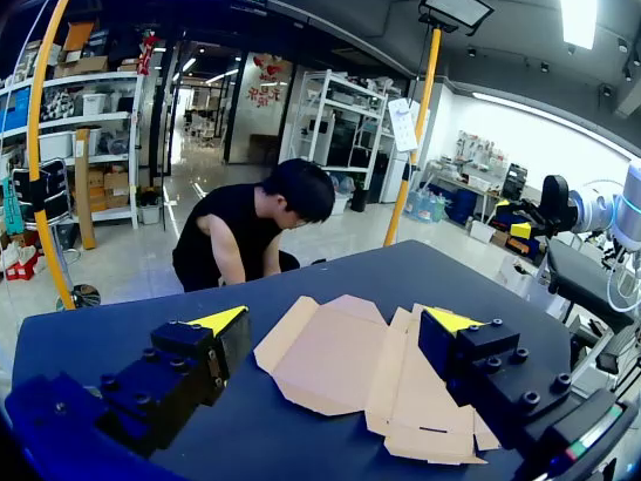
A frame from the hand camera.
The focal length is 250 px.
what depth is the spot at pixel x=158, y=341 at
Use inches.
From where the picture was taken, the spot at pixel x=158, y=341 is about 2.9 inches away.
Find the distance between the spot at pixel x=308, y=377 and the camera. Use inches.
Seen from the camera, the spot at pixel x=308, y=377 lies at a depth of 12.3 inches.
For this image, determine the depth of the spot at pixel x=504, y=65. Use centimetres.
The camera is separated from the spot at pixel x=504, y=65 by 265.0 centimetres.
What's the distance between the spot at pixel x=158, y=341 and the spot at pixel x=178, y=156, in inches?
Going straight from the spot at pixel x=158, y=341 to the spot at pixel x=178, y=156 covers 181.1 inches.
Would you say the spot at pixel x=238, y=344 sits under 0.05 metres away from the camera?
No.
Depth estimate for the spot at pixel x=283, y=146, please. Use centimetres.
The depth of the spot at pixel x=283, y=146 is 330.0 centimetres.
